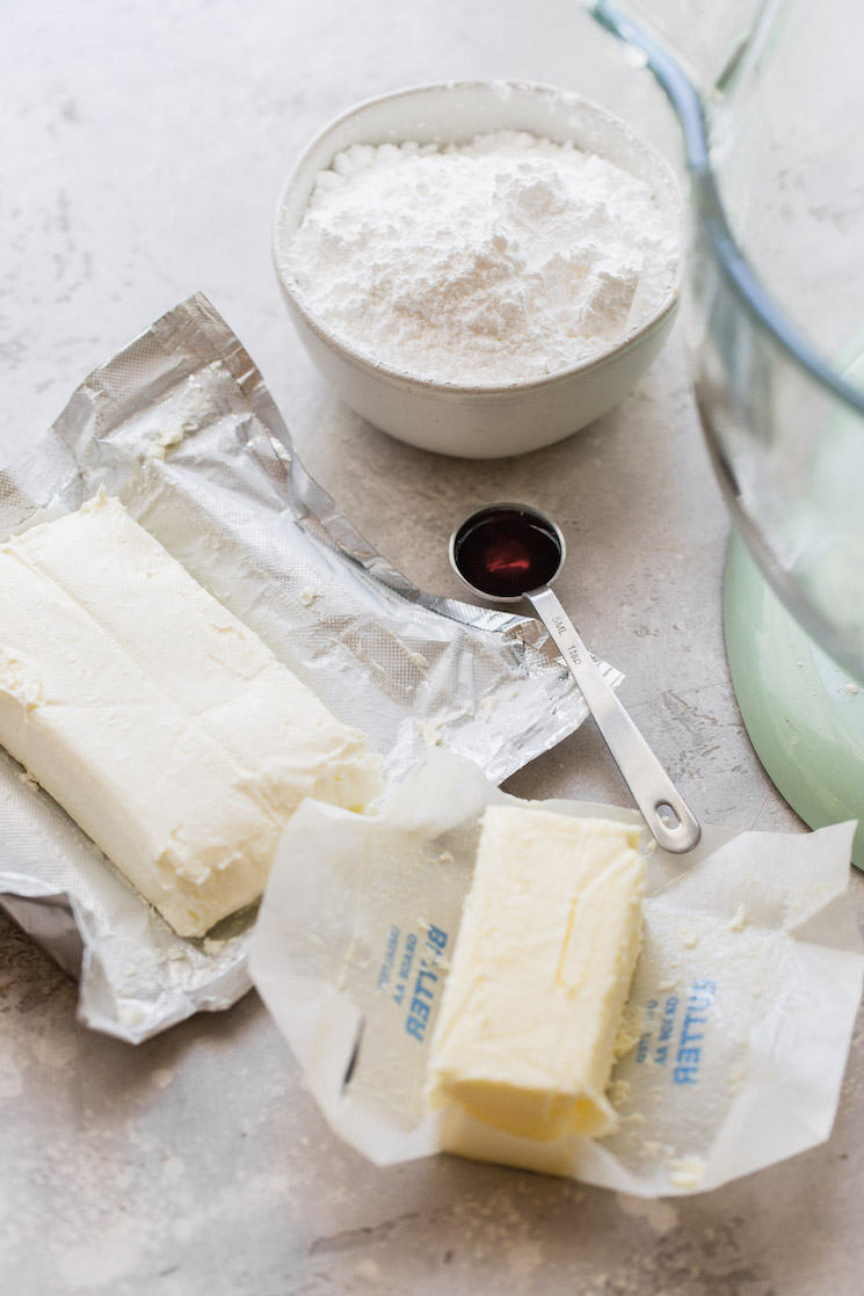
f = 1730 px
The span of the white ceramic bowl located at (451, 401) from edge to edge is 10.2 cm.
Along the camera's viewing axis, the white ceramic bowl located at (451, 401) is 42.6 cm out.
